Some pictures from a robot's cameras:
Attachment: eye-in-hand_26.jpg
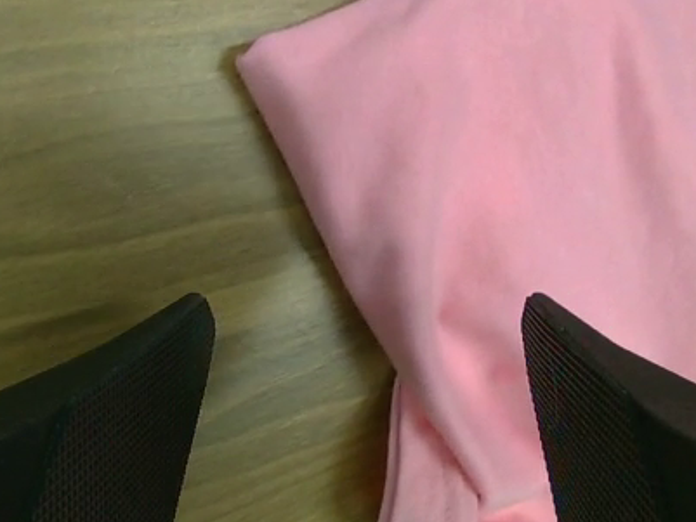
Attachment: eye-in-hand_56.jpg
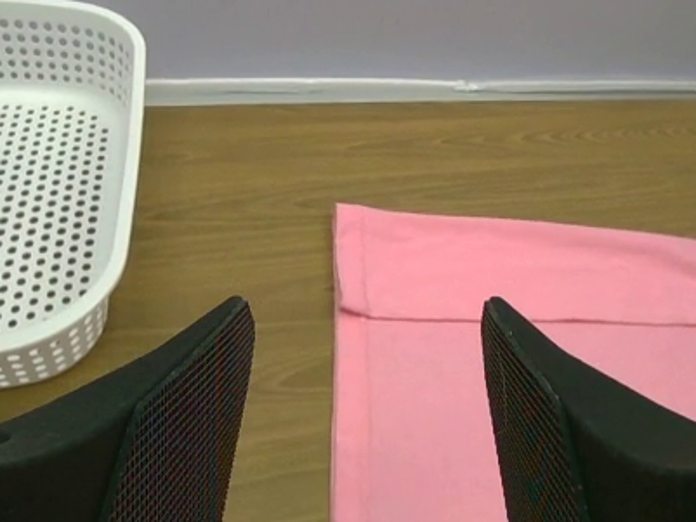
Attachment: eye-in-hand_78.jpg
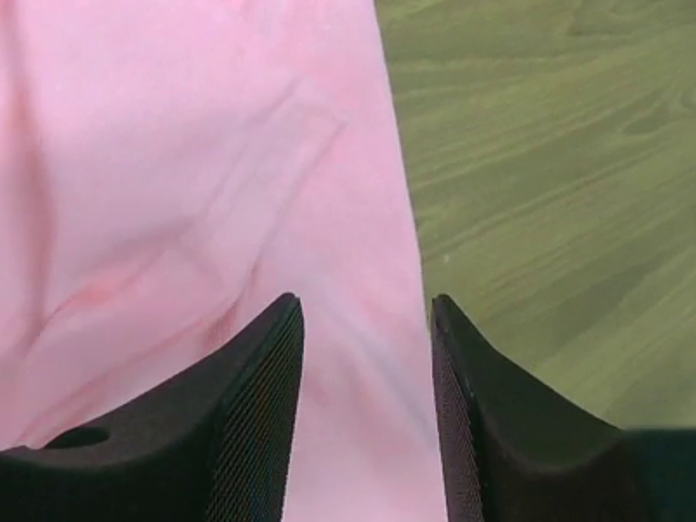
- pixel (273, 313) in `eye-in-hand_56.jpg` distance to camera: 52 cm
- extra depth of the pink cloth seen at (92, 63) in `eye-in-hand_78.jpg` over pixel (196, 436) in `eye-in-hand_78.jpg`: 13 cm
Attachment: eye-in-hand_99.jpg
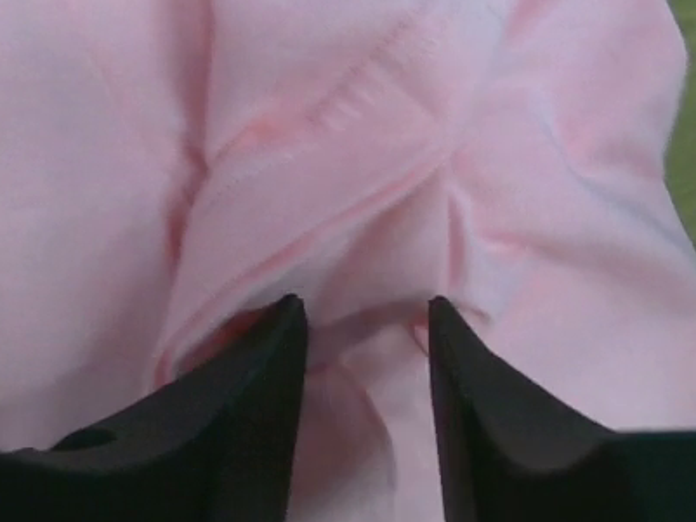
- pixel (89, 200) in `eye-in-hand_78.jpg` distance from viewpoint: 21 cm
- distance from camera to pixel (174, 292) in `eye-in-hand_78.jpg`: 23 cm
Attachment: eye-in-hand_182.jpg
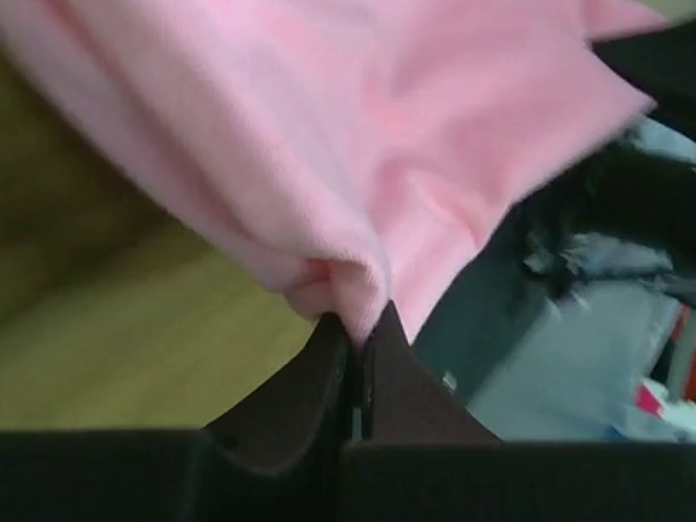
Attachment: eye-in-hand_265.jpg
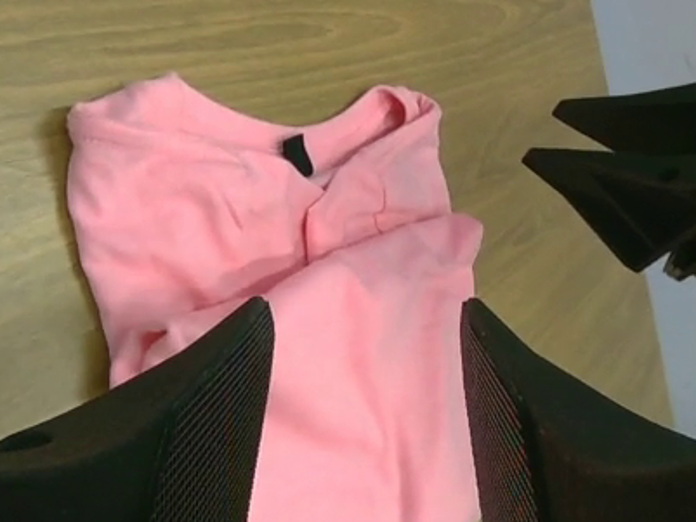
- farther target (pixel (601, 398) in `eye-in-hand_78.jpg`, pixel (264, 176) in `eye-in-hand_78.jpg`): Pixel (601, 398) in `eye-in-hand_78.jpg`
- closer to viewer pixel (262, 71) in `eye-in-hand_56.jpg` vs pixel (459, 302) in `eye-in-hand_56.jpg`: Pixel (459, 302) in `eye-in-hand_56.jpg`
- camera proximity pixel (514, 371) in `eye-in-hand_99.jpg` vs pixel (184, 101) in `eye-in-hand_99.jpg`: Pixel (514, 371) in `eye-in-hand_99.jpg`
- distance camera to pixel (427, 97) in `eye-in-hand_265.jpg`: 39 cm
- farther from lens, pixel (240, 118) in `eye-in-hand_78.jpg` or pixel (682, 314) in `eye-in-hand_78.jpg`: Pixel (682, 314) in `eye-in-hand_78.jpg`
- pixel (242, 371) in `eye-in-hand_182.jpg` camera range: 23 cm
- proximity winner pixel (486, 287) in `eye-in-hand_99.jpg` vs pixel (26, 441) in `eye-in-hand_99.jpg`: Pixel (26, 441) in `eye-in-hand_99.jpg`
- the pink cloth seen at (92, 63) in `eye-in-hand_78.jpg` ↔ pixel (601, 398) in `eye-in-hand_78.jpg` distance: 28 cm
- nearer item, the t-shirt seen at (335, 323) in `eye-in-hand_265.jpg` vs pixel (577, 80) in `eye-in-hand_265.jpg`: The t-shirt seen at (335, 323) in `eye-in-hand_265.jpg`
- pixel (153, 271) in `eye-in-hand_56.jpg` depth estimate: 53 cm
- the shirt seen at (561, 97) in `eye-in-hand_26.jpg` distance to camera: 20 cm
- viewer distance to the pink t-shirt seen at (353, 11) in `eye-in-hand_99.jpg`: 14 cm
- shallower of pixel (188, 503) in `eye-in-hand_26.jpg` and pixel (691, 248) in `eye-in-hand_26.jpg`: Pixel (188, 503) in `eye-in-hand_26.jpg`
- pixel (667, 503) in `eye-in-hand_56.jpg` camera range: 5 cm
